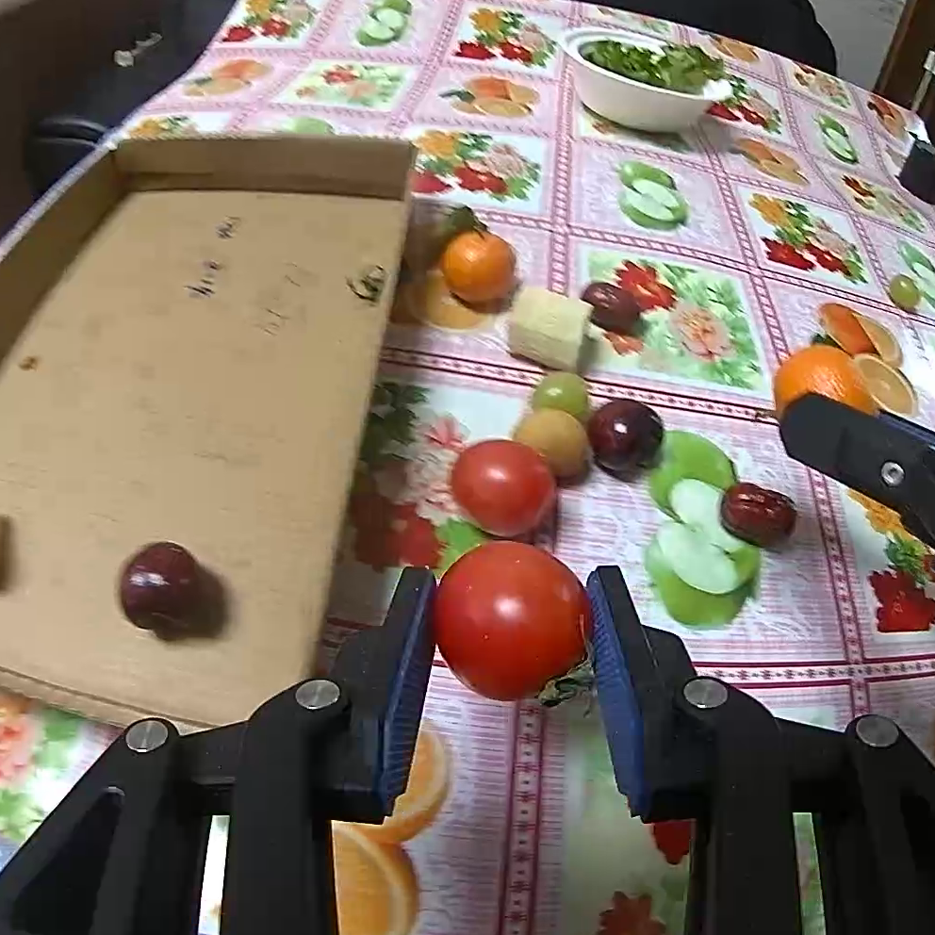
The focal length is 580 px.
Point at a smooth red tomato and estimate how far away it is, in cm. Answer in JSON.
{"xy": [509, 608], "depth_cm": 10.5}
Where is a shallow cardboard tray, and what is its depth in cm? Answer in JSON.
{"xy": [163, 366], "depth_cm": 21.5}
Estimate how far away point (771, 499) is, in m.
0.198
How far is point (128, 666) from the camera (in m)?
0.144
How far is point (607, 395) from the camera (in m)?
0.247
